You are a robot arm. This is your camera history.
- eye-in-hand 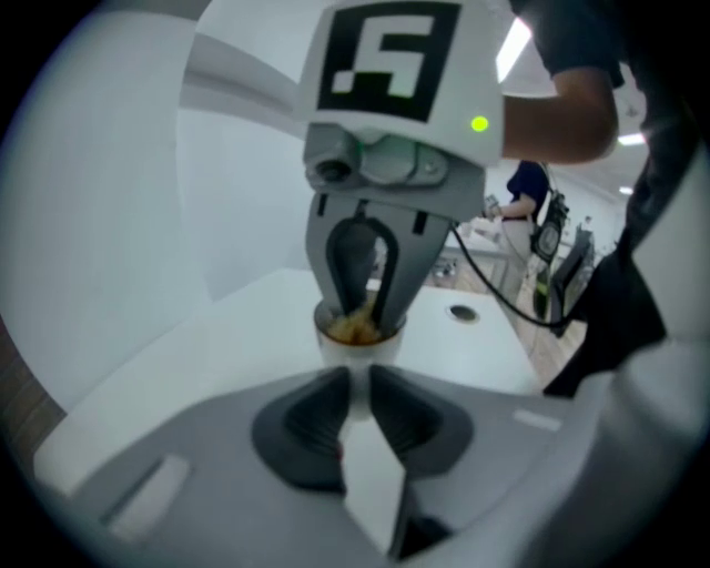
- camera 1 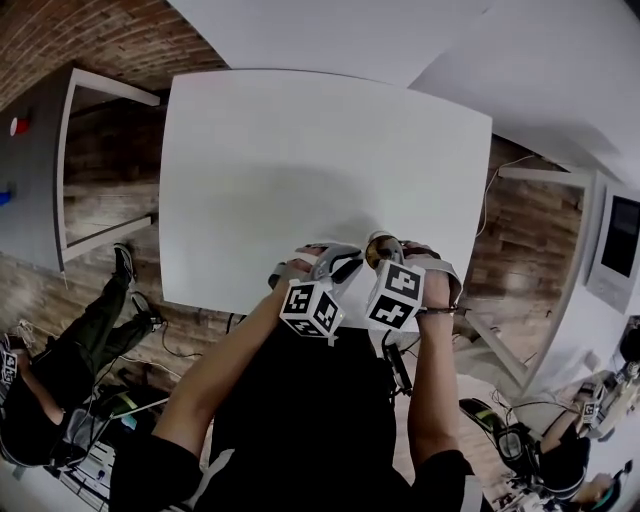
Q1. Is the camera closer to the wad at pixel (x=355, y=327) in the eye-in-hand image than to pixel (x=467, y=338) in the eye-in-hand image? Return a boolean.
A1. True

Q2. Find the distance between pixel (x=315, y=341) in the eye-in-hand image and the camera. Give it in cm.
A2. Close to 23.9 cm.

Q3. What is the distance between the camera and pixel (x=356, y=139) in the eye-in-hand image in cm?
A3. Around 8.6 cm.

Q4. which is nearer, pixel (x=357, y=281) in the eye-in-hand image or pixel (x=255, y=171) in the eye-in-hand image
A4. Looks like pixel (x=357, y=281) in the eye-in-hand image.

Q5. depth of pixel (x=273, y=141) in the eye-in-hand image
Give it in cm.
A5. The depth is 54.9 cm.

